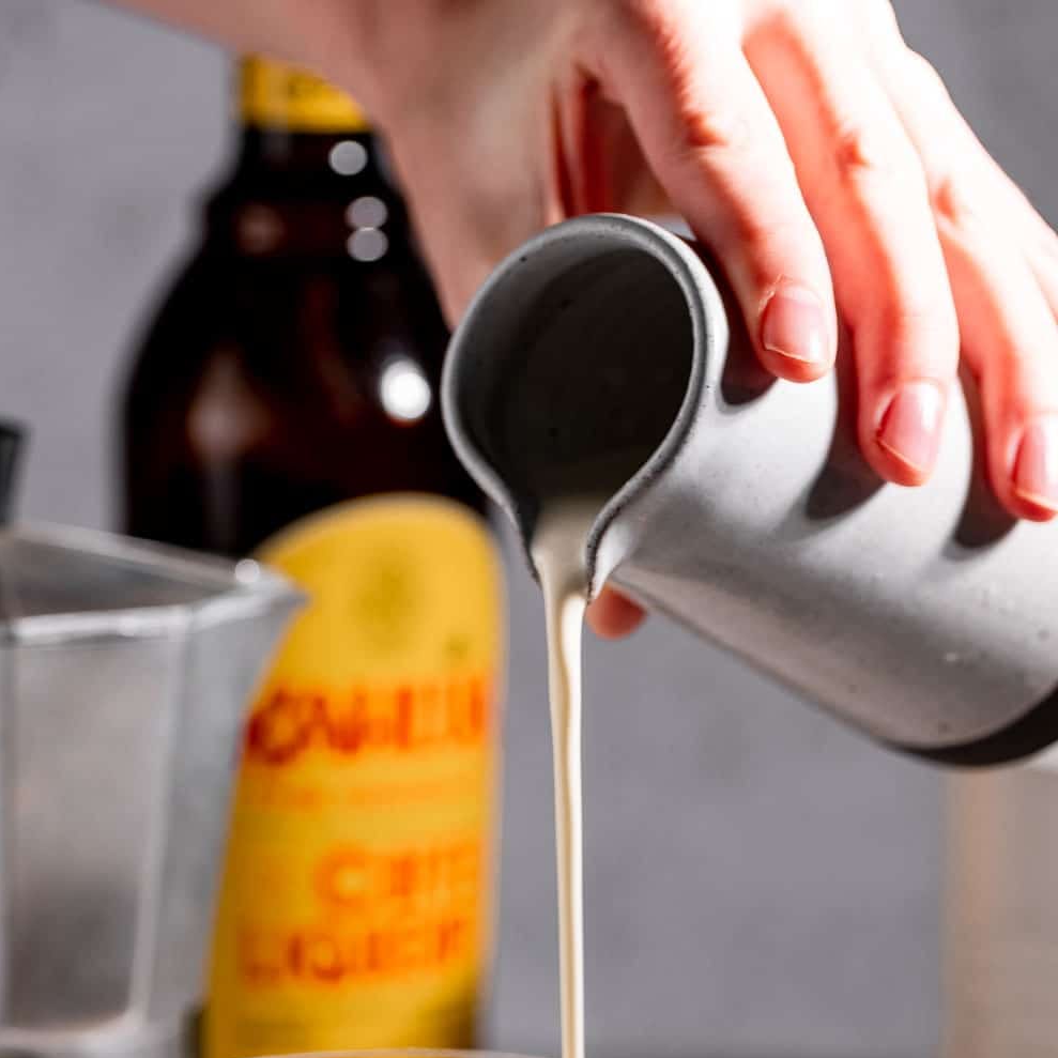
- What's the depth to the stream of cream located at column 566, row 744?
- Its depth is about 24.6 in.
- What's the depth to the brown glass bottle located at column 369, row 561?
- Its depth is about 32.9 in.
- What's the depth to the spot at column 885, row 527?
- Its depth is about 23.6 in.
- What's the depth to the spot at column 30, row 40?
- Its depth is about 39.9 in.
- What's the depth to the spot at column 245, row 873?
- Its depth is about 33.1 in.
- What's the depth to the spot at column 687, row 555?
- Its depth is about 23.3 in.
